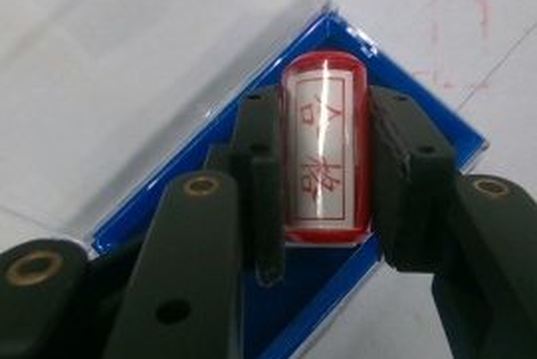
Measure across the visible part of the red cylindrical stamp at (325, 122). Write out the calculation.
Actual size ≈ 4.7 cm
Edge pixels: (324, 52), (327, 242)
Apparent size = √((327 - 324)² + (242 - 52)²) = 190 px
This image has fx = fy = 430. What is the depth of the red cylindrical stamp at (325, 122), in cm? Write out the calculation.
Depth = focal length · actual size / apparent size = 430 · 4.7 / 190 = 10.6 cm
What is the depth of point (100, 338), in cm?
6.5
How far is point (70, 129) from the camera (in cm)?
18.6
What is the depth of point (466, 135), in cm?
16.4
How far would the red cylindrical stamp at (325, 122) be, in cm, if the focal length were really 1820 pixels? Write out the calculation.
Depth = focal length · actual size / apparent size = 1820 · 4.7 / 190 = 45.0 cm
